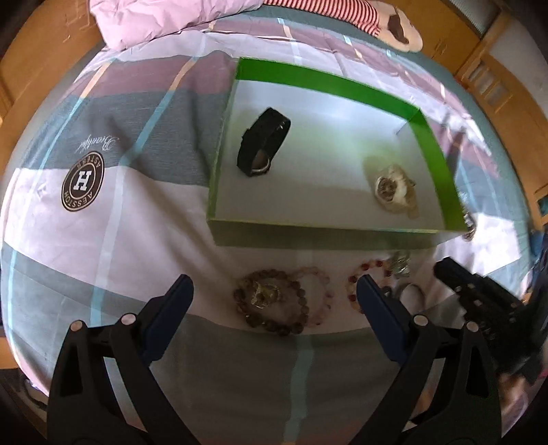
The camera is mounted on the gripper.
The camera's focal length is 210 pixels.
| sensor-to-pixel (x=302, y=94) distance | 25 cm. |
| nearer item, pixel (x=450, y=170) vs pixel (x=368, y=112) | Pixel (x=450, y=170). |
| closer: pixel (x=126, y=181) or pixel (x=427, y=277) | Pixel (x=126, y=181). |
